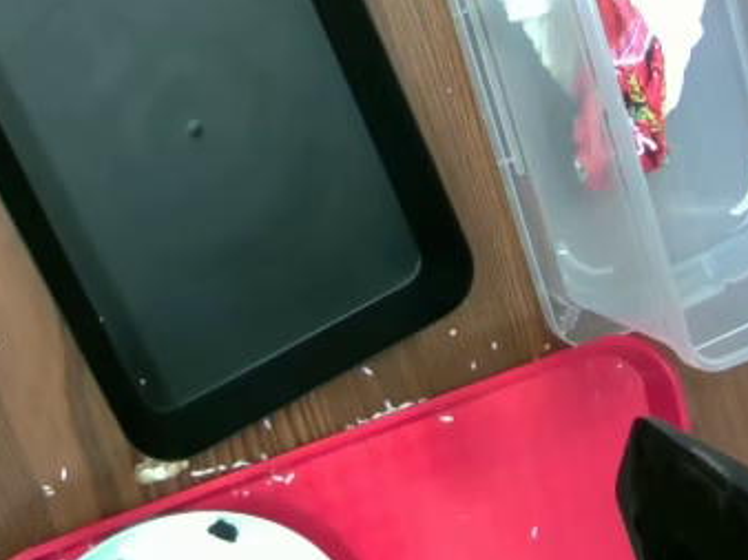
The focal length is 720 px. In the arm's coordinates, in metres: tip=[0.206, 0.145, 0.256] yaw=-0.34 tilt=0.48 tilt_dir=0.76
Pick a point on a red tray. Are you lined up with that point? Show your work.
Red tray: pixel (450, 499)
Spot straight below the gripper: (151, 249)
Error right in the picture ≈ 0.165 m
Error up in the picture ≈ -0.143 m
Picture right, in the arm's axes = (cos(yaw), sin(yaw)) = (cos(-0.34), sin(-0.34)) = (0.943, -0.333)
Picture up, in the arm's axes = (-sin(yaw), cos(yaw)) = (0.333, 0.943)
Move = error right × picture right + error up × picture up = 0.165 × (0.943, -0.333) + (-0.143) × (0.333, 0.943) = (0.108, -0.190) m
New position = tip + move = (0.206, 0.145) + (0.108, -0.190) = (0.314, -0.045) m
Distance to move = √(0.108² + (-0.190)²) = 0.219 m
Lined up (within 0.02 m)? 0.219 ≥ 0.02, so no
